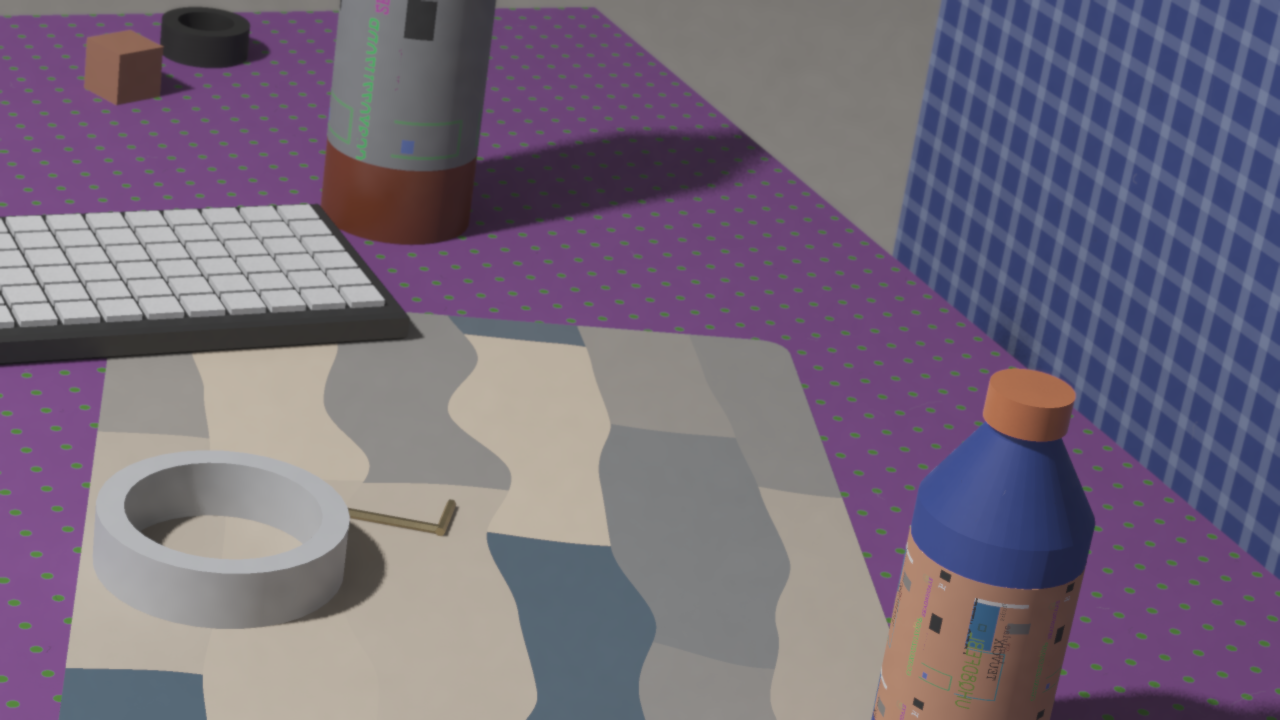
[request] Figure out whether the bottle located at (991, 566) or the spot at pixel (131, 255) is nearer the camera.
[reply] the bottle located at (991, 566)
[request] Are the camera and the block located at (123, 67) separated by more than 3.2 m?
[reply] no
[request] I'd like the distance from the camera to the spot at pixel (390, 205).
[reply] 1.39 m
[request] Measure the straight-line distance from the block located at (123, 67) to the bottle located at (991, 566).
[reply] 0.71 m
